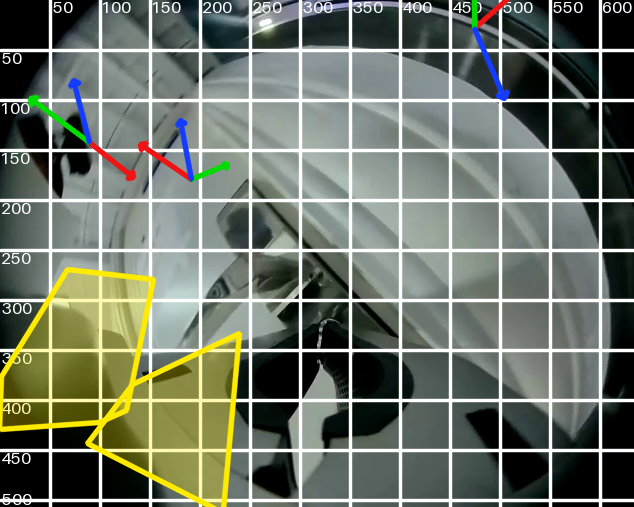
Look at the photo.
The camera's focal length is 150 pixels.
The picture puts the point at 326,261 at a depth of 0.130 m.
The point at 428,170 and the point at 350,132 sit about 0.061 m from each other.
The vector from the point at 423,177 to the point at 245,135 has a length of 0.199 m.
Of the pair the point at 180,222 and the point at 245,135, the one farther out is the point at 180,222.
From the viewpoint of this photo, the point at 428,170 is 0.073 m away.
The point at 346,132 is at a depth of 0.093 m.
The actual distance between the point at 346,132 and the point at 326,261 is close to 0.105 m.
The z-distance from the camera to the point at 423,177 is 0.074 m.
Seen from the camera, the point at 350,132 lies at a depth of 0.092 m.
